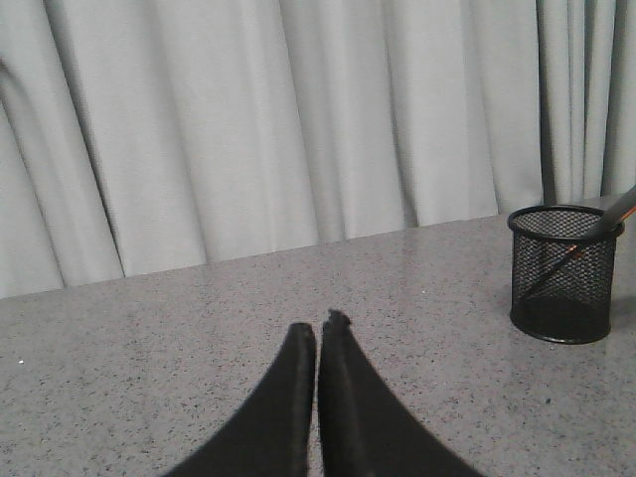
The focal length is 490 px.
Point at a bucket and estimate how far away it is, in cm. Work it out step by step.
Location: (562, 277)
Edges: (565, 206), (565, 343)
Size in pixels = 343 - 206 = 137 px
True size ≈ 12.1 cm
Distance = focal length × true size / size in pixels = 490 × 12.1 / 137 = 43.3 cm
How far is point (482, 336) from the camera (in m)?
0.44
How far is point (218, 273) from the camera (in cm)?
62.8
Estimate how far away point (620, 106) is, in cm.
78.1
